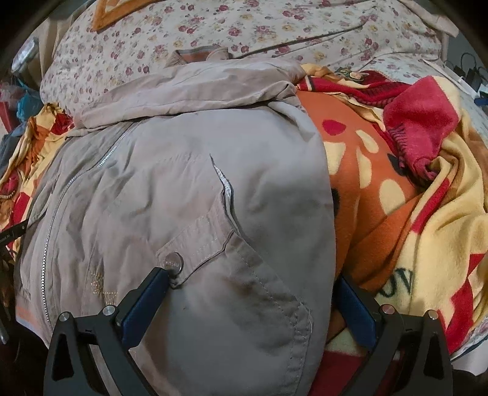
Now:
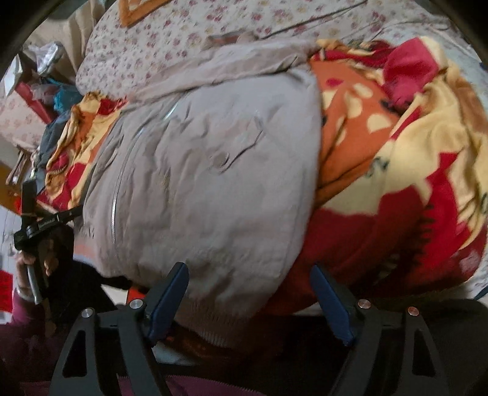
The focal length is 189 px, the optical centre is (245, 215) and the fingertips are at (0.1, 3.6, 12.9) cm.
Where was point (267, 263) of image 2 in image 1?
out of view
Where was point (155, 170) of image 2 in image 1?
[82, 260]
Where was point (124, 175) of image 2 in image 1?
[48, 252]
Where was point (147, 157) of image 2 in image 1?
[71, 234]
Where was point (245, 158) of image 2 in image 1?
[210, 279]
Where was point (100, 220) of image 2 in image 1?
[34, 298]
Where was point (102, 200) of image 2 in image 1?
[33, 273]
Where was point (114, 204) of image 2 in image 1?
[42, 291]
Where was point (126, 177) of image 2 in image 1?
[51, 257]
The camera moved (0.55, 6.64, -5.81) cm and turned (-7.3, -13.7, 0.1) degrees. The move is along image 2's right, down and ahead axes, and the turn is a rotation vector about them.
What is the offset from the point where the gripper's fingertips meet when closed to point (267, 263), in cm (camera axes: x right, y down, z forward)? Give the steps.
In image 1: out of view, so can't triangulate
Depth ~ 12.4 cm
Right of the camera = (x - centre x) * depth / focal length = (267 - 245) * 12.4 / 189 = 1.4 cm
Down from the camera = (y - centre y) * depth / focal length = (263 - 215) * 12.4 / 189 = 3.1 cm
Offset = (right, down, depth) - fingertips = (1.4, 3.1, 12.4) - (0.1, 3.6, 12.9) = (1.3, -0.5, -0.5) cm
Would the fingertips close on that exact spot? yes
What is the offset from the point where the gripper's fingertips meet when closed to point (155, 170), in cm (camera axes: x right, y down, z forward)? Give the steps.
In image 1: (82, 260)
Lens distortion: too large to triangulate
Depth ~ 18.2 cm
Right of the camera ~ -9.7 cm
Down from the camera ~ -4.8 cm
Offset = (right, down, depth) - fingertips = (-9.7, -4.8, 18.2) - (0.1, 3.6, 12.9) = (-9.8, -8.4, 5.3) cm
Would the fingertips close on that exact spot? no
